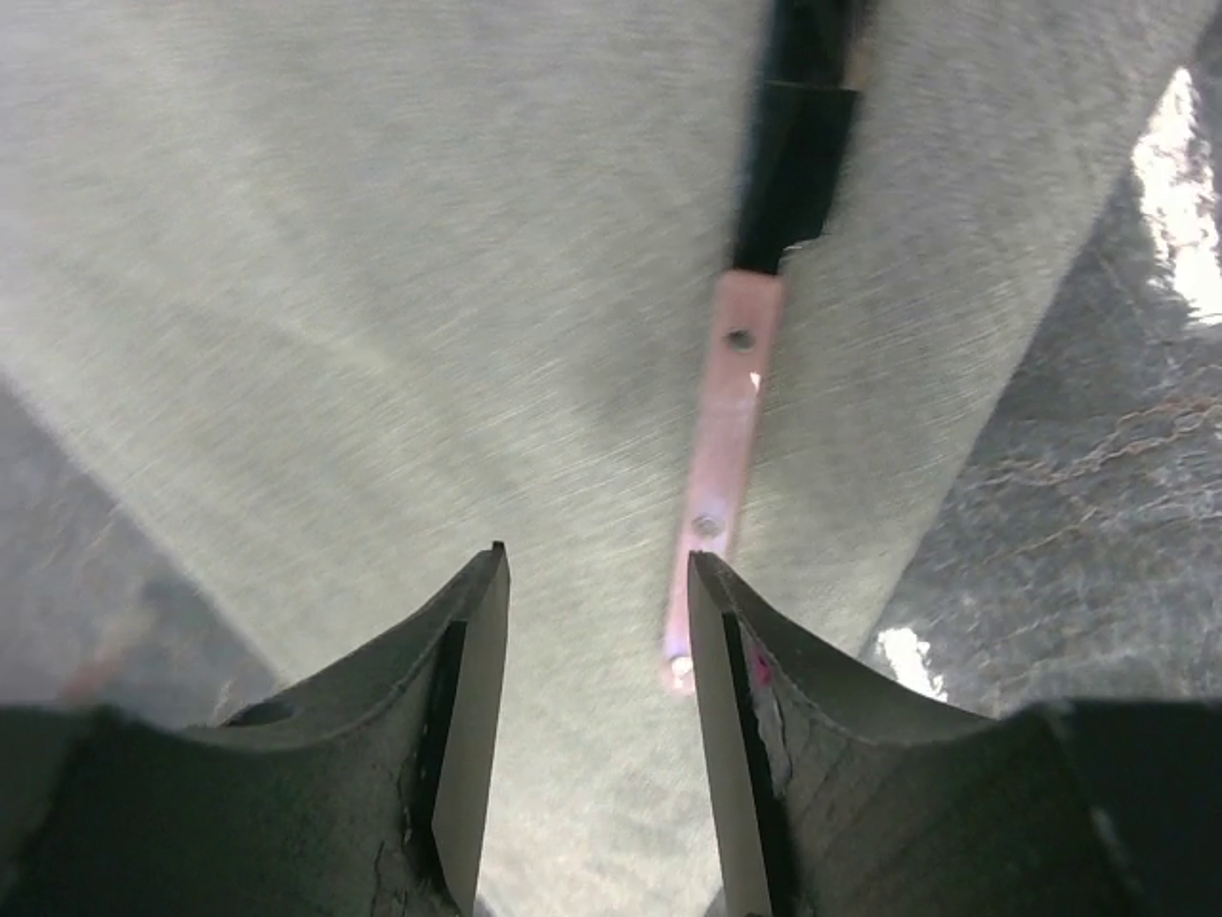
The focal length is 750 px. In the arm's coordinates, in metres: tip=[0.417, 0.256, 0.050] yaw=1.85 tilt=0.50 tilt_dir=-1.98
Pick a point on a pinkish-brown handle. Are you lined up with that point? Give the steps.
Pinkish-brown handle: pixel (749, 300)
Spot straight below the gripper: (651, 483)
Error right in the picture: about 0.019 m
Error up in the picture: about 0.048 m
Picture right, in the arm's axes = (cos(yaw), sin(yaw)) = (cos(1.85), sin(1.85)) = (-0.276, 0.961)
Picture up, in the arm's axes = (-sin(yaw), cos(yaw)) = (-0.961, -0.276)
Move = error right * picture right + error up * picture up = 0.019 * (-0.276, 0.961) + 0.048 * (-0.961, -0.276) = (-0.051, 0.005) m
Target = tip + move = (0.417, 0.256) + (-0.051, 0.005) = (0.366, 0.261) m
Length of the move = sqrt((-0.051)^2 + 0.005^2) = 0.051 m
Lined up (within 0.02 m)? 0.051 >= 0.02, so no
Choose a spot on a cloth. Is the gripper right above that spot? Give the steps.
Cloth: pixel (358, 272)
Spot straight below the gripper: (651, 483)
Error right in the picture: about -0.072 m
Error up in the picture: about 0.043 m
Picture right, in the arm's axes = (cos(yaw), sin(yaw)) = (cos(1.85), sin(1.85)) = (-0.276, 0.961)
Picture up, in the arm's axes = (-sin(yaw), cos(yaw)) = (-0.961, -0.276)
Move = error right * picture right + error up * picture up = -0.072 * (-0.276, 0.961) + 0.043 * (-0.961, -0.276) = (-0.021, -0.081) m
Target = tip + move = (0.417, 0.256) + (-0.021, -0.081) = (0.396, 0.175) m
Length of the move = sqrt((-0.021)^2 + (-0.081)^2) = 0.084 m
Lined up (within 0.02 m)? 0.084 >= 0.02, so no
